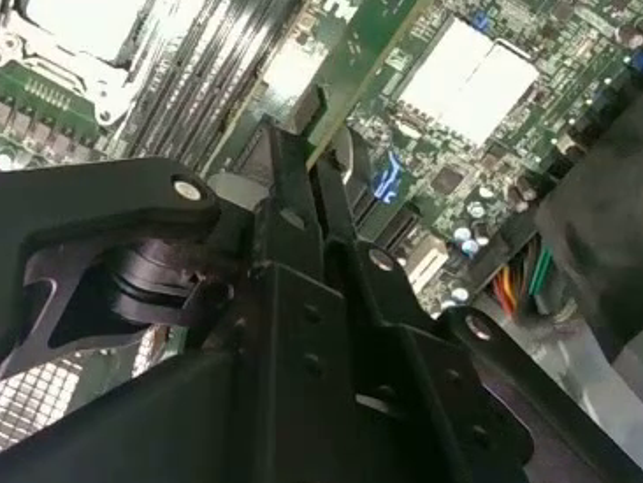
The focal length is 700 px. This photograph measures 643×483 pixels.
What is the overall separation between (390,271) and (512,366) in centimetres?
2.7

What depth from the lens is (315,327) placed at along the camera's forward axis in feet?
0.311

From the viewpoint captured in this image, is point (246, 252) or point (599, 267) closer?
point (246, 252)

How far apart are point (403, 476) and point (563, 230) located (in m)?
0.225

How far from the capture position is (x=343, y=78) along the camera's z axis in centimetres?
16.9

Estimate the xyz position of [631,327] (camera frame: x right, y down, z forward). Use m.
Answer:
(0.101, 0.028, 0.241)

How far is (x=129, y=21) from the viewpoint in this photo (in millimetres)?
287

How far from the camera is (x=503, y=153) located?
327 millimetres

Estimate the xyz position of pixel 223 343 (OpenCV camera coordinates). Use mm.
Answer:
(-14, 14, 98)

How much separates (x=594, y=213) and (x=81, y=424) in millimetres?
247

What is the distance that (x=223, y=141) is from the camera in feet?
1.056

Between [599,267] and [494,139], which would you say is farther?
[494,139]

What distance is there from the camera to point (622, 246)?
0.259 metres

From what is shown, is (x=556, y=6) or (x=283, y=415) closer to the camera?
(x=283, y=415)

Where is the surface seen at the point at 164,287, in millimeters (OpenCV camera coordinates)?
(-27, 8, 117)

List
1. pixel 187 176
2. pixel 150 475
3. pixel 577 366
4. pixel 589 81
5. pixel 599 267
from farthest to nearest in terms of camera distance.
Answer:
pixel 589 81
pixel 577 366
pixel 599 267
pixel 187 176
pixel 150 475

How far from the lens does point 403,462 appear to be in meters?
0.091

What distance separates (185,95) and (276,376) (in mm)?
248

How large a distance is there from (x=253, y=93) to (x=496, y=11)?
4.26 inches

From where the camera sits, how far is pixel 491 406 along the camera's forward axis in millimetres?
100

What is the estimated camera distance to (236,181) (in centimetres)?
14.4

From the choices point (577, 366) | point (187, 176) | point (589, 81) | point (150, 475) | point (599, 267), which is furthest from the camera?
point (589, 81)
